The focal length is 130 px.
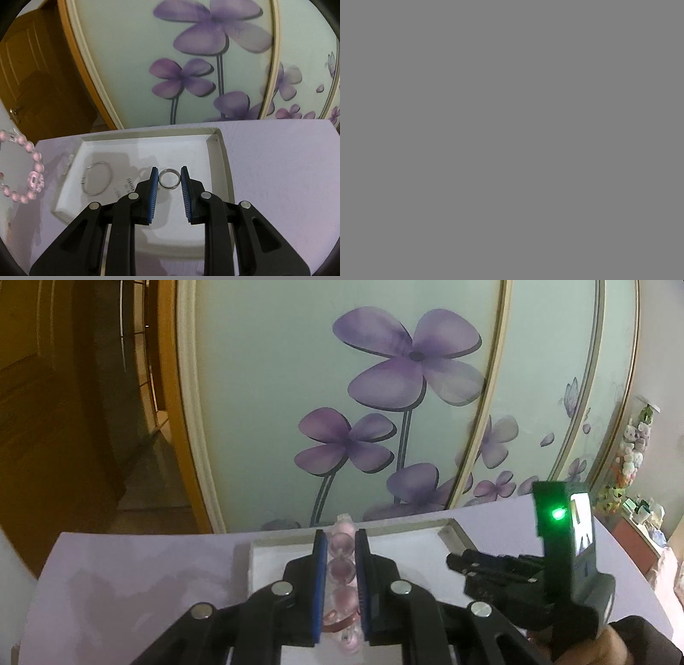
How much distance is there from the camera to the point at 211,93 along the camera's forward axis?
55.2cm

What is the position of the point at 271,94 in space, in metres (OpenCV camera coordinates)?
(0.515, -0.217, 0.483)

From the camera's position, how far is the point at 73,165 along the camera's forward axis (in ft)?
0.73

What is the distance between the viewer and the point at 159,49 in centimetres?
42.1

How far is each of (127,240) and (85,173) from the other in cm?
22.8

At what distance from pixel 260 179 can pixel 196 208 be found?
15.1cm

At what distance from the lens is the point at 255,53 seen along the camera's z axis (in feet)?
1.21

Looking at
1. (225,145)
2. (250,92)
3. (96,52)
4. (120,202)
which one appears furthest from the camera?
(250,92)

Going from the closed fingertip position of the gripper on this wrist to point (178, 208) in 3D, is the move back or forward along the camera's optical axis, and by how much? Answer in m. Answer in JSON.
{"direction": "forward", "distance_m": 0.025}

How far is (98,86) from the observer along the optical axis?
1.735 feet

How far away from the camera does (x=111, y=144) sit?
25.1 centimetres

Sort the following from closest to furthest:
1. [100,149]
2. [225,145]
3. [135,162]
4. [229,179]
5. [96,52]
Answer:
1. [229,179]
2. [225,145]
3. [135,162]
4. [100,149]
5. [96,52]

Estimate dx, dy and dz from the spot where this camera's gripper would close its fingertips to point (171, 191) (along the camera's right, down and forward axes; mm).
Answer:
(2, 38, 44)

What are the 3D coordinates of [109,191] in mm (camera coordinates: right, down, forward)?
(-97, 86, 184)

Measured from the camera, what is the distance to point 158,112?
0.66m

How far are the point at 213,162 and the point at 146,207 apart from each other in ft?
0.48

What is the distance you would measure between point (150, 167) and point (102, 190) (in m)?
0.09

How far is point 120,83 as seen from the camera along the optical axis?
54.0 centimetres

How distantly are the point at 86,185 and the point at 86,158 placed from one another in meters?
0.07

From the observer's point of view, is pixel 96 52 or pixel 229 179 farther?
pixel 96 52

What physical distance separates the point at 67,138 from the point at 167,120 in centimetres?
49.7

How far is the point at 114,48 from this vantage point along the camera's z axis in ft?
1.34

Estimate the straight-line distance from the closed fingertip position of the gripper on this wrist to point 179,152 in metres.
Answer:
0.09

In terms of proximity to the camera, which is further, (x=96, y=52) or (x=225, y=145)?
(x=96, y=52)

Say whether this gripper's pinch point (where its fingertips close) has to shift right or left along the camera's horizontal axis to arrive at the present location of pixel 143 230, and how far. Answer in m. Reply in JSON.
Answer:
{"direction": "left", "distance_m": 0.034}

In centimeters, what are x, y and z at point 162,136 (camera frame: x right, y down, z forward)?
(-1.2, -0.3, 23.4)

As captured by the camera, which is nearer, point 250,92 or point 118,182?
point 118,182
